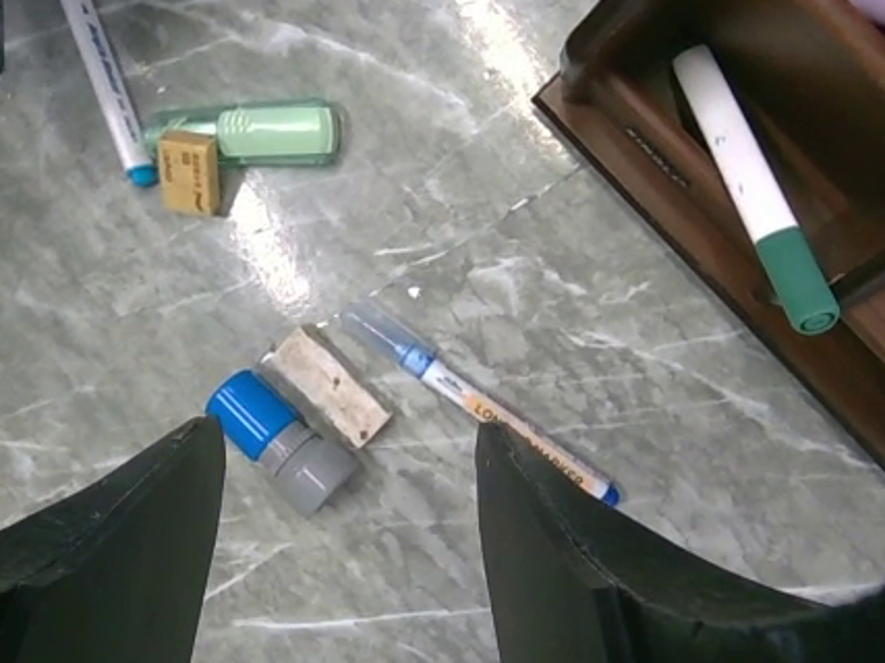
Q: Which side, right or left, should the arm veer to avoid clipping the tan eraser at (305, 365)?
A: Right.
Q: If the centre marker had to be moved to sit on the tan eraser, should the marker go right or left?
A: Left.
